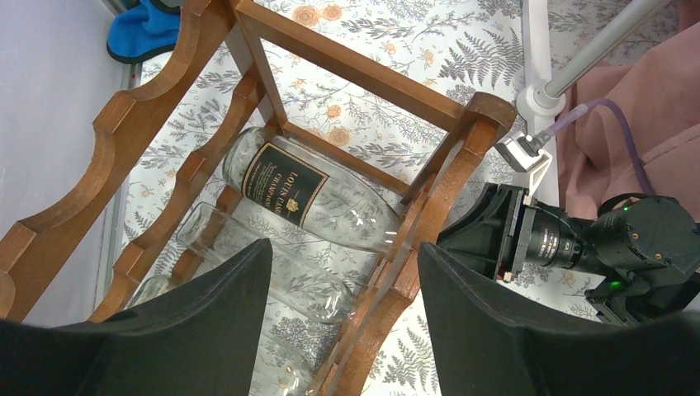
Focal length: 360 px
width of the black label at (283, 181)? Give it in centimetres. About 7.6 centimetres.
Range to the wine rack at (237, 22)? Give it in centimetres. Somewhere near 26.2 centimetres.
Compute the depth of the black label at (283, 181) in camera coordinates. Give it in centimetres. Approximately 36.2 centimetres.
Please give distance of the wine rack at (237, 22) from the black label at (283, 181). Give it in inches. 6.0 inches
